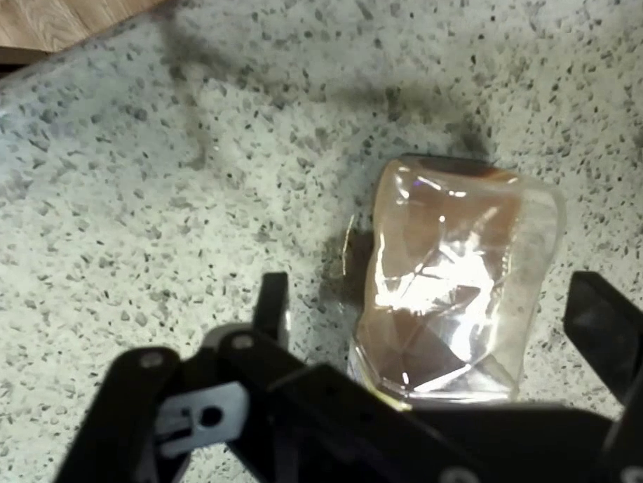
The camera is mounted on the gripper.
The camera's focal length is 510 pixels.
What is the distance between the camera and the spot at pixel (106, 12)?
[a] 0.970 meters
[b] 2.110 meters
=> a
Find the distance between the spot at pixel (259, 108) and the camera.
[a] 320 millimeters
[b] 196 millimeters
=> b
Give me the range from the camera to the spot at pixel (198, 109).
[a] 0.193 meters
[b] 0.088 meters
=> a
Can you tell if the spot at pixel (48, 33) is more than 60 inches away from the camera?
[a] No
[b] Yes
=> a
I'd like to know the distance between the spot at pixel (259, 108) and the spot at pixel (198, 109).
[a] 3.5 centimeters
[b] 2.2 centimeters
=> b
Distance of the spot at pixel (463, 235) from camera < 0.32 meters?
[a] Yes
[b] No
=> a
